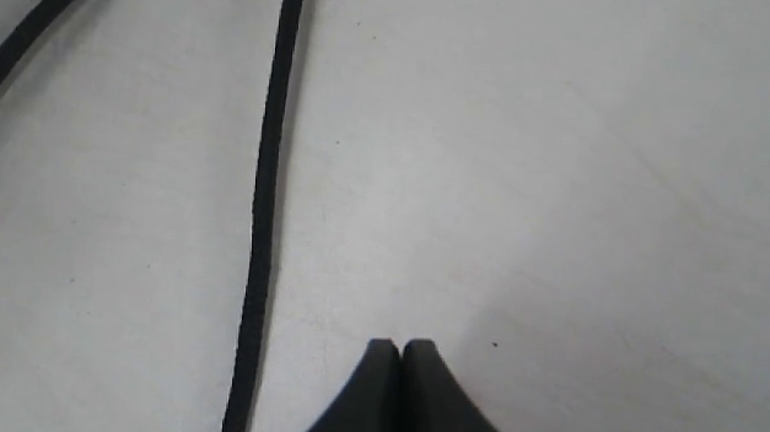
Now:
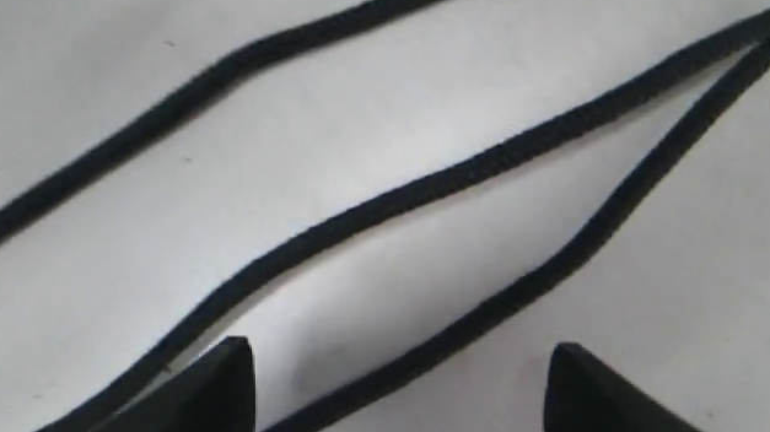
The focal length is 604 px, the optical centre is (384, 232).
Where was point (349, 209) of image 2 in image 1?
out of view
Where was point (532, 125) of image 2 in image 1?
out of view
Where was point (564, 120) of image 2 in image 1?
out of view
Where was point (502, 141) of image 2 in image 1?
out of view
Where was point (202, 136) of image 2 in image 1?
out of view
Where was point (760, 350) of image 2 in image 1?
[94, 223]
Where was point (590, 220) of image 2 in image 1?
out of view
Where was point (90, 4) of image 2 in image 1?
out of view
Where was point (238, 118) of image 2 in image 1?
out of view
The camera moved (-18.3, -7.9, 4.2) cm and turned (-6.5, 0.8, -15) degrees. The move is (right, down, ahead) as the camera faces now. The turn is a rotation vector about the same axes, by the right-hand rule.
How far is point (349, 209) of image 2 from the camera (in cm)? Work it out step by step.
Same point in image 1: out of view, so can't triangulate
Depth by eye ~ 16.1 cm
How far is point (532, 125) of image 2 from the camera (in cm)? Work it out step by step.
Same point in image 1: out of view, so can't triangulate
Depth by eye ~ 16.1 cm
